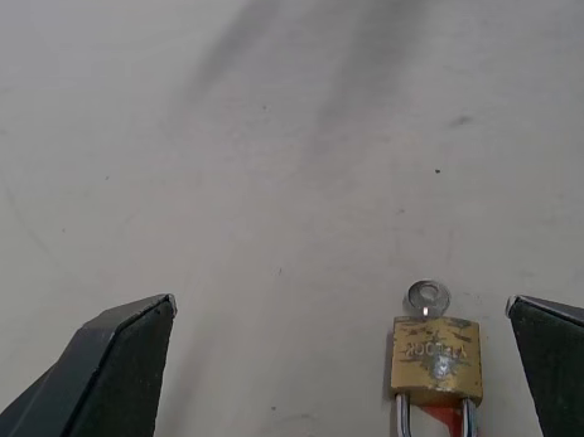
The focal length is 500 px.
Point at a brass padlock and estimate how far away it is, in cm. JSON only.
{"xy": [437, 349], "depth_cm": 12.9}
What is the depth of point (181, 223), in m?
0.175
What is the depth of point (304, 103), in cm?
20.9
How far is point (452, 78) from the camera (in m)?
0.210
